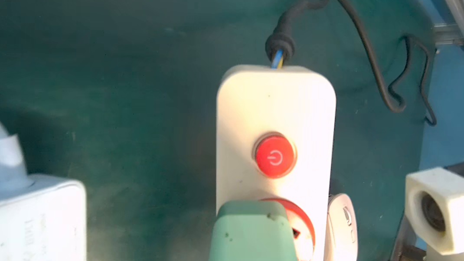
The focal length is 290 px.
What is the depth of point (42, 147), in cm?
13.7
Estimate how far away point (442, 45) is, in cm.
65.4
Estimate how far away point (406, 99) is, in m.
0.519
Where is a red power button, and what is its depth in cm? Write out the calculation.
Location: (275, 151)
Opposite edges: (268, 136), (282, 176)
Span in pixels = √((282 − 268)² + (176 − 136)²) = 42 px
True span ≈ 1.5 cm
Depth = focal length × true span / span in pixels = 290 × 1.5 / 42 = 10.4 cm
